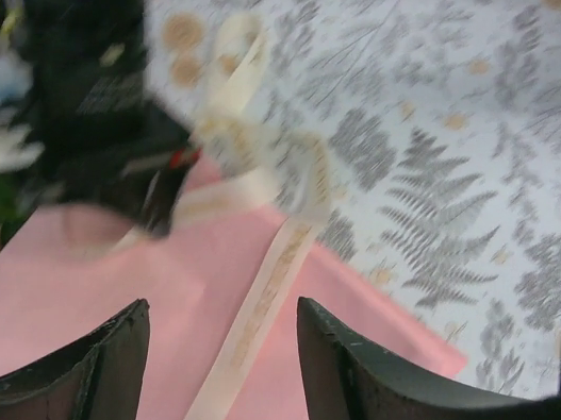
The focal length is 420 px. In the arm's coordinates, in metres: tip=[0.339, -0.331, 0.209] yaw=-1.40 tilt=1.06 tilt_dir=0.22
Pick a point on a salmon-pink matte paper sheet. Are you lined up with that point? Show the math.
Salmon-pink matte paper sheet: at (39, 297)
Going straight down, the gripper lands at: (240, 323)
Gap right in the picture ~ -0.145 m
Gap up in the picture ~ 0.019 m
Picture right, in the arm's axes = (cos(yaw), sin(yaw)) = (cos(-1.40), sin(-1.40)) = (0.170, -0.985)
Picture up, in the arm's axes = (-sin(yaw), cos(yaw)) = (0.985, 0.170)
Move = gap right * picture right + gap up * picture up = -0.145 * (0.170, -0.985) + 0.019 * (0.985, 0.170) = (-0.006, 0.146) m
Target = tip + move = (0.339, -0.331) + (-0.006, 0.146) = (0.333, -0.185) m
Distance to move = sqrt((-0.006)**2 + 0.146**2) = 0.146 m
Lined up (within 0.02 m)? 0.146 >= 0.02, so no
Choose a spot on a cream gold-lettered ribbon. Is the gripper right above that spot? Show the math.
Cream gold-lettered ribbon: at (233, 85)
Going straight down, the gripper lands at: (240, 323)
Gap right in the picture ~ -0.007 m
Gap up in the picture ~ 0.215 m
Picture right, in the arm's axes = (cos(yaw), sin(yaw)) = (cos(-1.40), sin(-1.40)) = (0.170, -0.985)
Picture up, in the arm's axes = (-sin(yaw), cos(yaw)) = (0.985, 0.170)
Move = gap right * picture right + gap up * picture up = -0.007 * (0.170, -0.985) + 0.215 * (0.985, 0.170) = (0.211, 0.043) m
Target = tip + move = (0.339, -0.331) + (0.211, 0.043) = (0.550, -0.288) m
Distance to move = sqrt(0.211**2 + 0.043**2) = 0.215 m
Lined up (within 0.02 m)? 0.215 >= 0.02, so no
